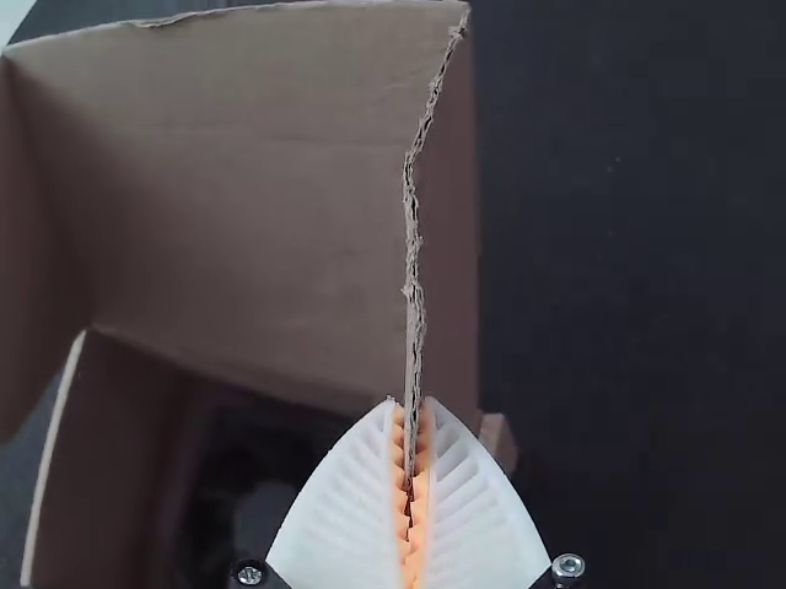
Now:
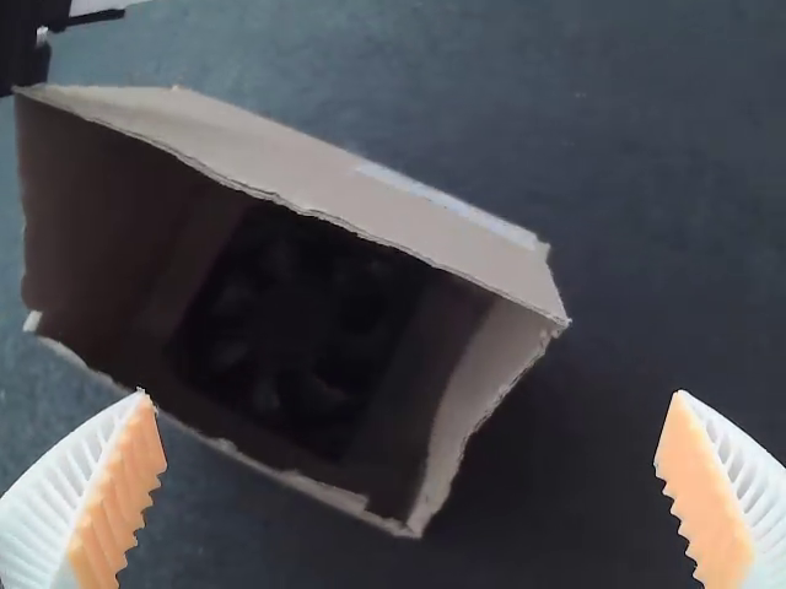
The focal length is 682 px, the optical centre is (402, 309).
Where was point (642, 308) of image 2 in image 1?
[704, 458]
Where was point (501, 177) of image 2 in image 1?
[527, 295]
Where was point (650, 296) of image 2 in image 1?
[713, 442]
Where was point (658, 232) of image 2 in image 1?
[722, 353]
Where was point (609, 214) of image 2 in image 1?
[663, 335]
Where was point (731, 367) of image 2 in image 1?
out of view
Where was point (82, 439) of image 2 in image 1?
on the gripper
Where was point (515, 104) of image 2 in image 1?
[536, 185]
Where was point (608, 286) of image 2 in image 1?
[664, 435]
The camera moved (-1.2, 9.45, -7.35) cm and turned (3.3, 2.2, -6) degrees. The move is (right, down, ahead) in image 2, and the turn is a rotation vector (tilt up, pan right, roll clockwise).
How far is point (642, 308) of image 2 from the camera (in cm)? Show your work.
In image 1: (704, 458)
Lens distortion: too large to triangulate
Depth ≈ 33.7 cm
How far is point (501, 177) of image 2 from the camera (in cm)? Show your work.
In image 1: (527, 295)
Lens distortion: small
Without the rotation = (527, 295) rotated by (-3.3, -2.2, 6) degrees = (499, 346)
Parallax in y = 346 − 177 = 169 px
Pixels from centre = 346 − 309 = 37 px
Depth = (focal length × move down − pixels from centre × move ahead) / parallax = (682 × 9.45 − 37 × (-7.35)) / 169 = (6444.9 − (-271.95)) / 169 = 6716.85 / 169 = 39.7 cm
